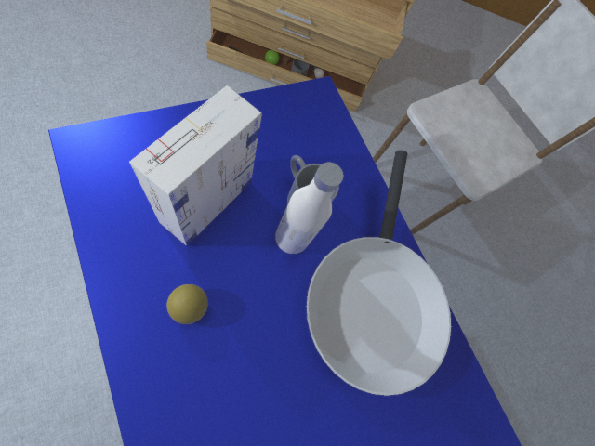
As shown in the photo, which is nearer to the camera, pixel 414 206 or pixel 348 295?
pixel 348 295

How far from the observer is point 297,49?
65.30 inches

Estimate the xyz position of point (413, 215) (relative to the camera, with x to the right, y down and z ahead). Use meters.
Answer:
(0.568, -0.039, 1.672)

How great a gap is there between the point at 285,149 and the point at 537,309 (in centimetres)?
162.1

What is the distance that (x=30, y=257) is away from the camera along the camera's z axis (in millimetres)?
1270

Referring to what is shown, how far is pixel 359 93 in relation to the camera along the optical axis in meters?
1.811

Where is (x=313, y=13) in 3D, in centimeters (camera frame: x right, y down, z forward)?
(6.0, -77.6, 126.2)

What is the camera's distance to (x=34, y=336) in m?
1.188

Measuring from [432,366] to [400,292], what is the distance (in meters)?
0.126

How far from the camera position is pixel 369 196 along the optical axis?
65.4cm

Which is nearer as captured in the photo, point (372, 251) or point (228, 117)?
point (228, 117)

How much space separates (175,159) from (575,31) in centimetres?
135.0

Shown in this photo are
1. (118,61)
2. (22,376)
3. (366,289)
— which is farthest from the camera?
(118,61)

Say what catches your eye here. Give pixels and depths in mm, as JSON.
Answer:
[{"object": "ball", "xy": [187, 304], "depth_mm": 469}, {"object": "bottle", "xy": [309, 210], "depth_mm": 434}, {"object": "box", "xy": [200, 163], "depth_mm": 391}, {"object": "pan", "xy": [379, 308], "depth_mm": 576}]

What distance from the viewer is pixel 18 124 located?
1436 mm

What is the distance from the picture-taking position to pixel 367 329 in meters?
0.560

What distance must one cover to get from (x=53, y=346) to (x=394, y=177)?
4.215ft

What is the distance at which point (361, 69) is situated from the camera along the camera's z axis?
1.665 meters
